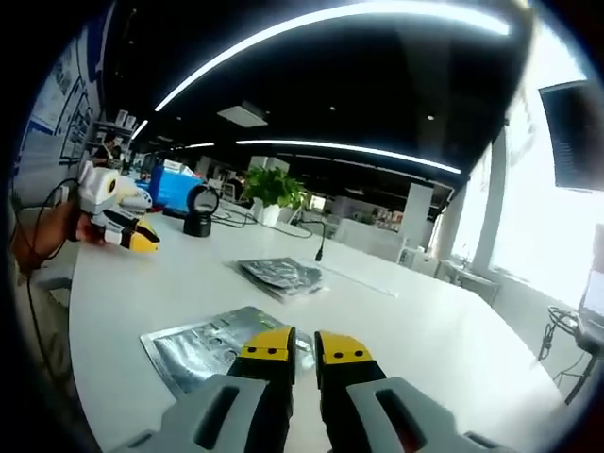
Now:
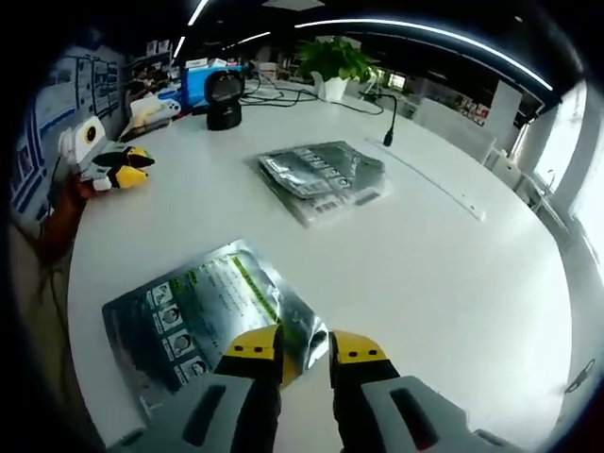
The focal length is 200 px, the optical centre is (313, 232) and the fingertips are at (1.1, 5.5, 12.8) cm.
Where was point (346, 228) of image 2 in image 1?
[307, 305]
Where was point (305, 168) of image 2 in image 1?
[273, 272]
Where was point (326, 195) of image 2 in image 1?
[290, 288]
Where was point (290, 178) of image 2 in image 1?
[266, 277]
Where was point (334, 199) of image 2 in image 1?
[296, 290]
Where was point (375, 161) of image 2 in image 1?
[313, 270]
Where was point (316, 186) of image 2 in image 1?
[283, 283]
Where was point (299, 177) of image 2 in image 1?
[272, 277]
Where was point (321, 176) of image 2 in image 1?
[284, 277]
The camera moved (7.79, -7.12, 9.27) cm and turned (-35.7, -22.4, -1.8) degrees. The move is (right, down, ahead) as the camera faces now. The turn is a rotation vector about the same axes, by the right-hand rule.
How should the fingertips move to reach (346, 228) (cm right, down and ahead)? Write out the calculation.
Same point in image 1: (307, 305)
Lens distortion: too large to triangulate
Depth by eye: about 19.5 cm
Right of the camera = (x - centre x) * depth / focal length = (346 - 313) * 19.5 / 200 = 3.2 cm
Down from the camera = (y - centre y) * depth / focal length = (228 - 232) * 19.5 / 200 = -0.4 cm
From the fingertips = (right, down, depth) - fingertips = (3.2, -0.4, 19.5) - (1.1, 5.5, 12.8) = (2.1, -5.9, 6.7) cm
If I closed now, would that point be between the fingertips? no
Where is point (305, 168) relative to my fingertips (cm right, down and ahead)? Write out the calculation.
Same point in image 1: (273, 272)
Lens distortion: small
With the camera's turn undone = (273, 272) rotated by (35.7, 22.4, 1.8) degrees = (356, 139)
Shift in x = 356 - 305 = 51 px
Pixels from centre = 356 - 313 = 43 px
Depth = (focal length * move right - pixels from centre * move ahead) / shift = (200 * 7.79 - 43 * 9.27) / 51 = (1558 - 398.61) / 51 = 1159.39 / 51 = 22.7 cm
Right of the camera: about -0.9 cm
Down from the camera: about -7.5 cm
From the fingertips = (right, down, depth) - fingertips = (-0.9, -7.5, 22.7) - (1.1, 5.5, 12.8) = (-2.0, -13.0, 9.9) cm
If I closed now, would that point be between the fingertips? no
